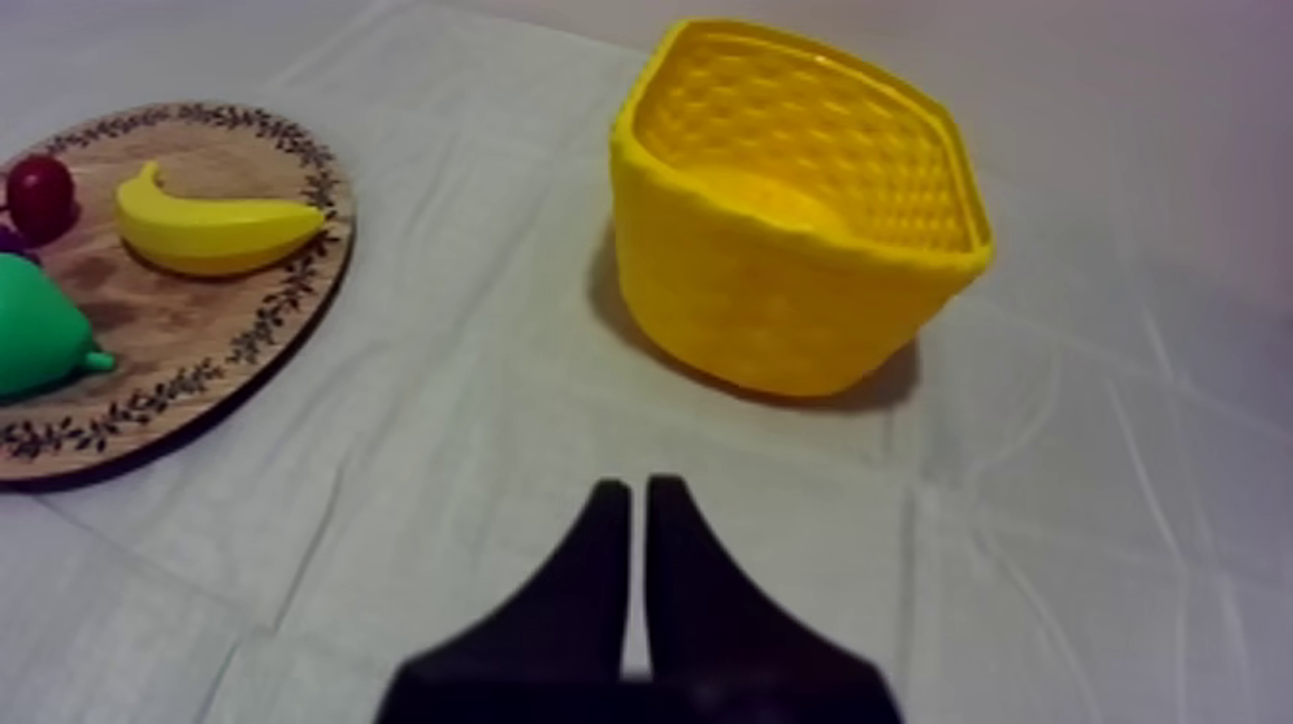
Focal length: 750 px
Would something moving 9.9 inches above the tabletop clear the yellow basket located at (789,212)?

yes

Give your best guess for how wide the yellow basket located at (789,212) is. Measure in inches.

6.1 inches

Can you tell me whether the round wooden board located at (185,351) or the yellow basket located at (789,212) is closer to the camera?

the round wooden board

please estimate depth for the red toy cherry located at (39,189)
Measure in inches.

11.9 inches

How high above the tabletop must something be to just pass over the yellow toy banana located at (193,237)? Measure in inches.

1.5 inches

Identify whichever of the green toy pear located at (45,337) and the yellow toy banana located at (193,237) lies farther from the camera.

the yellow toy banana

